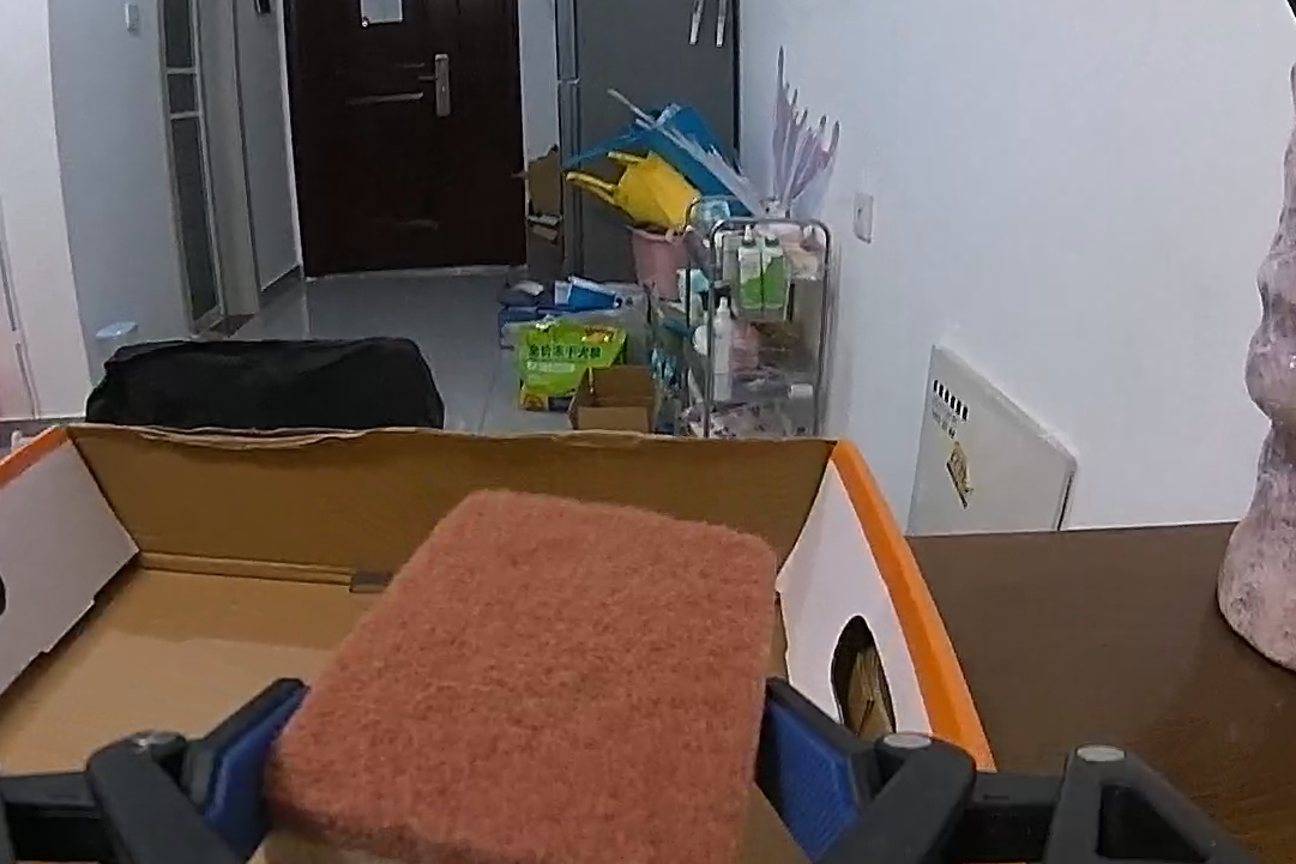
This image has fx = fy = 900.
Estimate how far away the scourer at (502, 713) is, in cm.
12.6
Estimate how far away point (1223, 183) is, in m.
0.543
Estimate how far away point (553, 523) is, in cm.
15.8
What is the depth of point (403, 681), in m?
0.125
